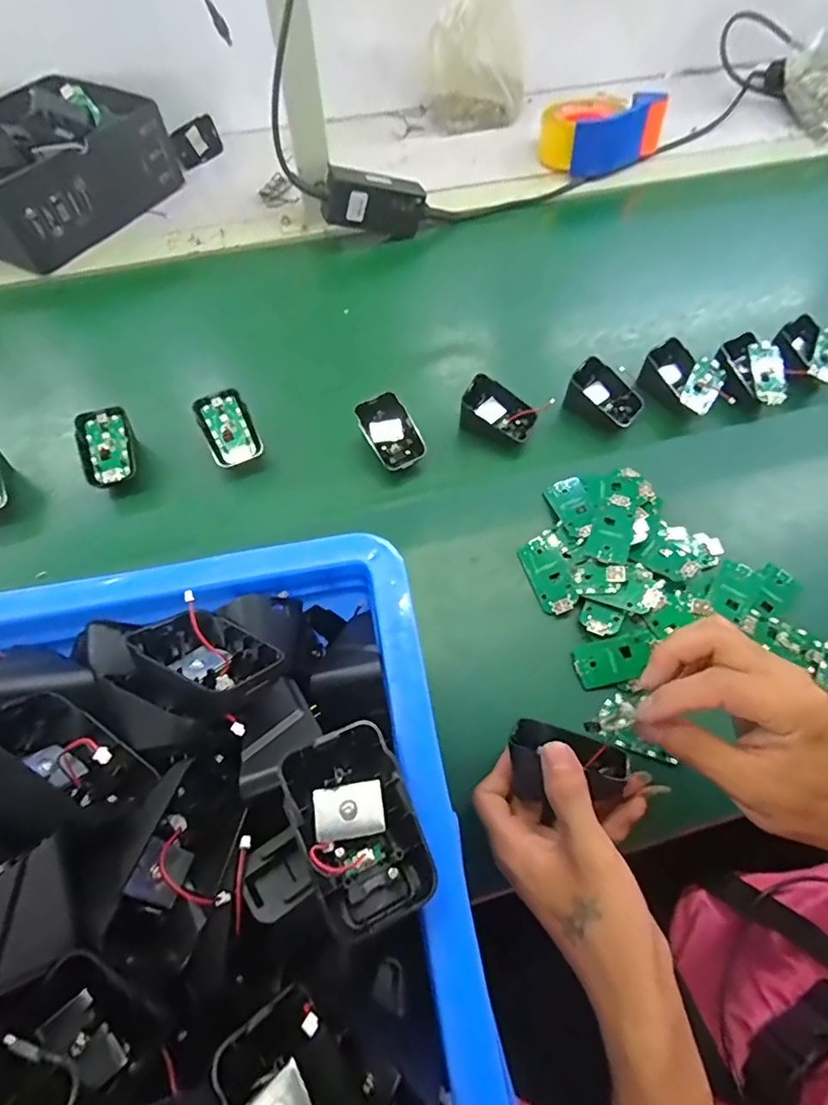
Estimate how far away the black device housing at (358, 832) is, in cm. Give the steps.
Opposite edges: (321, 736), (394, 925)
True size ≈ 8.0 cm
Size in the image = √((394 − 321)² + (925 − 736)²) = 203 px
Focal length ≈ 530 px
Depth = focal length × true size / size in the image = 530 × 8.0 / 203 = 20.9 cm
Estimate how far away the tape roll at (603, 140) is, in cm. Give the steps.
Opposite edges: (538, 141), (662, 131)
True size ≈ 16.6 cm
Size in the image = √((662 − 538)² + (141 − 131)²) = 124 px
Depth = focal length × true size / size in the image = 530 × 16.6 / 124 = 71.0 cm
